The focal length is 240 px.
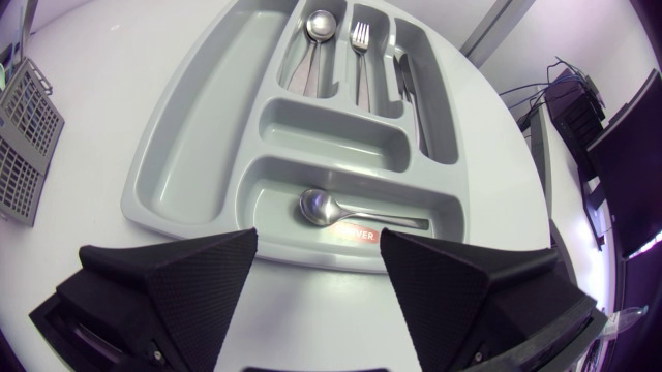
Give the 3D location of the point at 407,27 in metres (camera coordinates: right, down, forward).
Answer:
(0.136, -0.234, 0.304)

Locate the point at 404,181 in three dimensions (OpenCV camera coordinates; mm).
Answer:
(66, 6, 179)

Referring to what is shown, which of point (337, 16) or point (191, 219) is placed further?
point (337, 16)

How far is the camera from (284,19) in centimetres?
30.5

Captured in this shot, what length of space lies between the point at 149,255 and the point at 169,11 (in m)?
0.443

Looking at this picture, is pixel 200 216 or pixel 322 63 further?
pixel 322 63

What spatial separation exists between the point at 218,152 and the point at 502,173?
0.381 metres

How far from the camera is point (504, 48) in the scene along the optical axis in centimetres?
57.6

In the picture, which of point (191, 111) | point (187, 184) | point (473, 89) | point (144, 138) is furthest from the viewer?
point (473, 89)

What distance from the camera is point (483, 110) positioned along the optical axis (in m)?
0.344

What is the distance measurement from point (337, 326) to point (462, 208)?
0.484ft

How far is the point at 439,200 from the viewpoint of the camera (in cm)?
19.4

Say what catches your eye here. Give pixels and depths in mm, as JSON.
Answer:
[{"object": "grey moulded-plastic drawer organizer", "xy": [177, 177], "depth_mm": 173}, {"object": "larger metal spoon", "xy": [318, 25], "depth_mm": 284}, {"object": "knife", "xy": [407, 76], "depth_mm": 301}, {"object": "metal fork", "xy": [360, 38], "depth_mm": 307}, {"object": "small stainless-steel spoon", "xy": [322, 210], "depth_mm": 176}]

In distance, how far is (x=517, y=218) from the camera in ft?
0.840

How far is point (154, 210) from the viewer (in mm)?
147

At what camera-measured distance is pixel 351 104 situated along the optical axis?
0.191 m

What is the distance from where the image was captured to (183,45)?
24.2 cm

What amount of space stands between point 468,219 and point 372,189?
9.7cm
